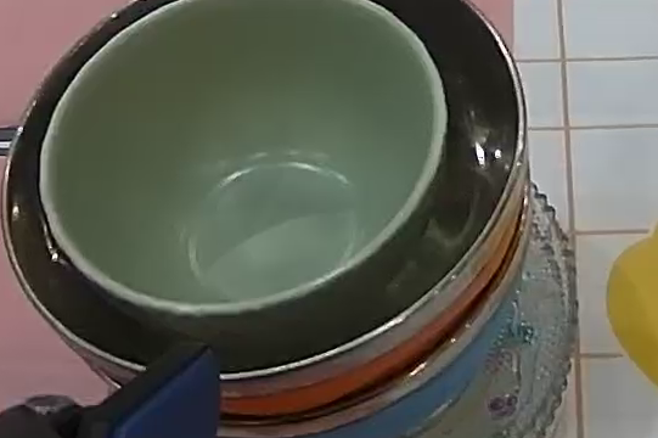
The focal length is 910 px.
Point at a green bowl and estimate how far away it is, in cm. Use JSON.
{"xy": [240, 156], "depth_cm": 24.9}
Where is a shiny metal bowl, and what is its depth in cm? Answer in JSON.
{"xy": [470, 206], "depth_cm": 19.5}
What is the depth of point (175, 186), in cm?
23.9
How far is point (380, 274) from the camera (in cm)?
18.5
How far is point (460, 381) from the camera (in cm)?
21.7
